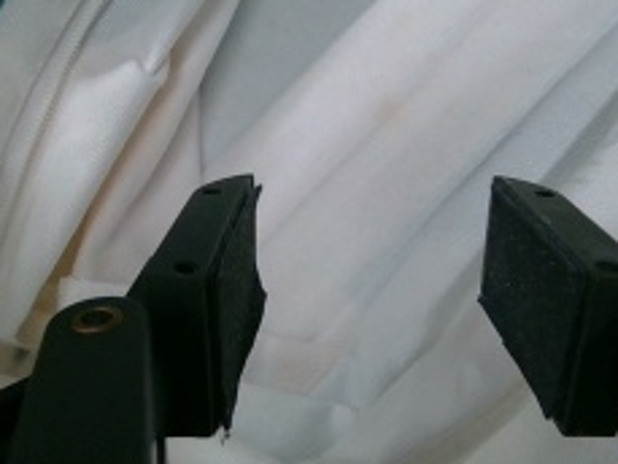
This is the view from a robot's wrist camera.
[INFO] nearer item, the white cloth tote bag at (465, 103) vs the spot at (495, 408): spot at (495, 408)
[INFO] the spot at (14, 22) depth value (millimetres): 150
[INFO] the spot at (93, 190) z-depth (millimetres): 164
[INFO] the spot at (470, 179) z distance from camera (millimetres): 179
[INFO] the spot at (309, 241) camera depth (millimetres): 194
